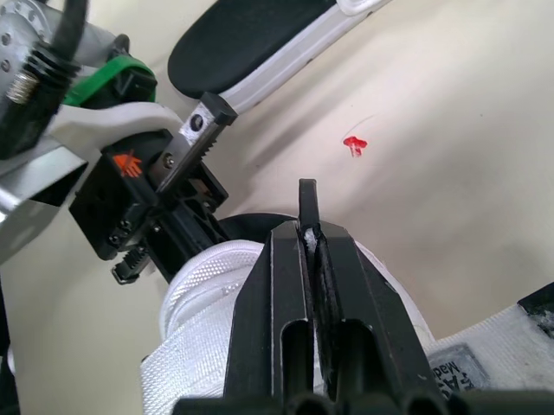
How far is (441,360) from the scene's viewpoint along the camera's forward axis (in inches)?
3.18

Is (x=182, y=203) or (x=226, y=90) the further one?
(x=226, y=90)

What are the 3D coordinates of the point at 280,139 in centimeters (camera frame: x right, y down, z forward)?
(0.2, -4.2, 19.8)

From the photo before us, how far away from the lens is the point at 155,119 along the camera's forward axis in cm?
14.5

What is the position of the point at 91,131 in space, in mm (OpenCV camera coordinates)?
(-64, -28, 116)

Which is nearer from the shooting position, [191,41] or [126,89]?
[126,89]

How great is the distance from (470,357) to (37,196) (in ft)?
0.406

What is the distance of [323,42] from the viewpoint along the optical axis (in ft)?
0.650

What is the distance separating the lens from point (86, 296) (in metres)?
0.209

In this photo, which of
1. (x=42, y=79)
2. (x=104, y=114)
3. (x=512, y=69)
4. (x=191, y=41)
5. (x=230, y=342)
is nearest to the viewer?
(x=230, y=342)

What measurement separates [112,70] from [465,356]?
16.6cm

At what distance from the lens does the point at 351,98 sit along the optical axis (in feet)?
0.623

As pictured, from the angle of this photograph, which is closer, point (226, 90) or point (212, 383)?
point (212, 383)

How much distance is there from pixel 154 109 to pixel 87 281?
0.129 meters

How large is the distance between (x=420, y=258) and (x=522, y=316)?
0.062m

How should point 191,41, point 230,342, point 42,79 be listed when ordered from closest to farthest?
1. point 230,342
2. point 42,79
3. point 191,41

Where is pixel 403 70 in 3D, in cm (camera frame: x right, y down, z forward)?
(7.0, -7.8, 18.5)

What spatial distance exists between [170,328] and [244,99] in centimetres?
14.0

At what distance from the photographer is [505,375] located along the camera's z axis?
0.075 metres

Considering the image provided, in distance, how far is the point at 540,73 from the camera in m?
0.158

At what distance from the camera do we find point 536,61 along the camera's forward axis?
0.528ft

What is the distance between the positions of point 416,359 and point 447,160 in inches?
4.93

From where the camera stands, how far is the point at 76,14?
0.292ft
